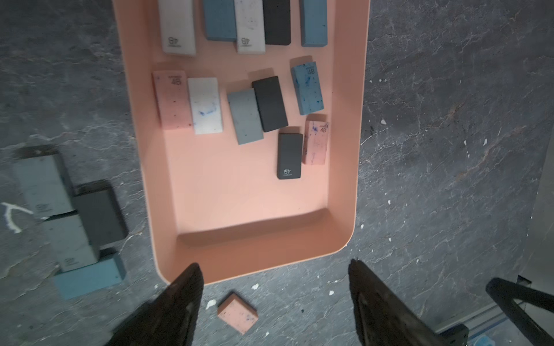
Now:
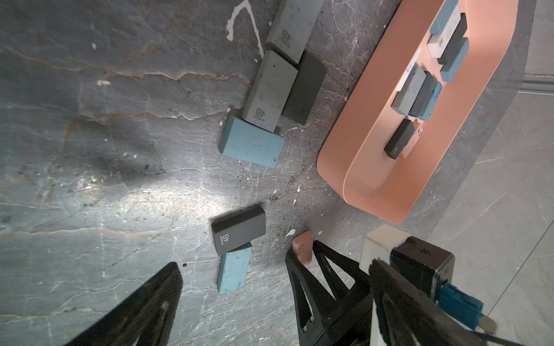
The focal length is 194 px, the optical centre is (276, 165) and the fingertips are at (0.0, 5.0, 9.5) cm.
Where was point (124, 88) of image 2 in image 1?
out of view
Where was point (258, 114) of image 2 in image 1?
[68, 262]
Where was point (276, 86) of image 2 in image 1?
[66, 237]
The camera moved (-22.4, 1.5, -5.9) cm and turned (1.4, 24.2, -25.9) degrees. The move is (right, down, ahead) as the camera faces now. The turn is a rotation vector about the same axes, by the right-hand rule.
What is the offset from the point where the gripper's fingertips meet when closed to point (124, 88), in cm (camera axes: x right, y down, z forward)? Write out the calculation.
Match in image 1: out of view, so can't triangulate
Depth ≈ 9.7 cm
Right of the camera ≈ -7.6 cm
Down from the camera ≈ -3.6 cm
From the fingertips = (right, down, depth) - fingertips = (-7.6, -3.6, 9.7) - (0.0, 5.0, 9.5) = (-7.6, -8.6, 0.2) cm
Would the fingertips close on that exact spot? no
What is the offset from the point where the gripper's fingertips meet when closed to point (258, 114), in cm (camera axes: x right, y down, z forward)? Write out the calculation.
Match in image 1: (68, 262)
Lens distortion: small
Without the rotation = (68, 262) rotated by (-1.4, -24.2, 25.9) degrees = (-383, 130)
Disparity in x = -383 - 258 = -641 px
Pixels from centre = -383 - 276 = -659 px
Depth = (focal length · move right - pixels from centre · move ahead) / disparity = (194 · (-22.4) - (-659) · (-5.9)) / (-641) = (-4345.6 - 3888.1) / (-641) = -8233.7 / (-641) = 12.8 cm
Right of the camera ≈ -1.2 cm
Down from the camera ≈ -3.2 cm
From the fingertips = (right, down, depth) - fingertips = (-1.2, -3.2, 12.8) - (0.0, 5.0, 9.5) = (-1.2, -8.2, 3.3) cm
Would the fingertips close on that exact spot? no
